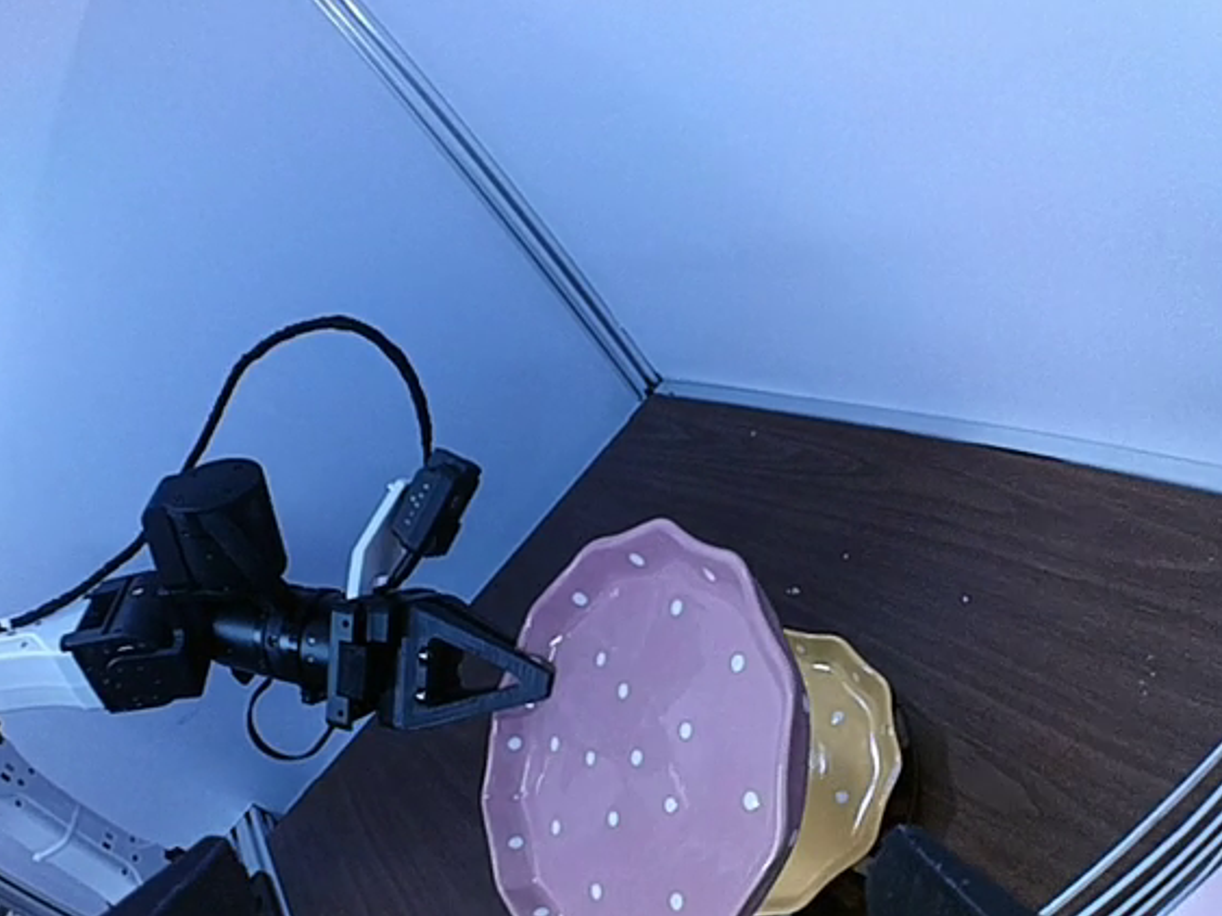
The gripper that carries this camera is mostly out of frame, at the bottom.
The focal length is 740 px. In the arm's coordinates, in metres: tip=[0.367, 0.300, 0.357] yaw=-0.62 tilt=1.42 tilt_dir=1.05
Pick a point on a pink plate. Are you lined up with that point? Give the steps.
Pink plate: pixel (643, 797)
Going straight down, the gripper lands: below the picture
Gap right in the picture ≈ -0.066 m
Gap up in the picture ≈ 0.120 m
Picture right, in the arm's axes = (cos(yaw), sin(yaw)) = (cos(-0.62), sin(-0.62)) = (0.814, -0.581)
Picture up, in the arm's axes = (-sin(yaw), cos(yaw)) = (0.581, 0.814)
Move = gap right · picture right + gap up · picture up = -0.066 · (0.814, -0.581) + 0.120 · (0.581, 0.814) = (0.016, 0.136) m
New position = tip + move = (0.367, 0.300) + (0.016, 0.136) = (0.383, 0.436) m
Distance to move = √(0.016² + 0.136²) = 0.137 m
Lined up (within 0.02 m)? 0.137 ≥ 0.02, so no
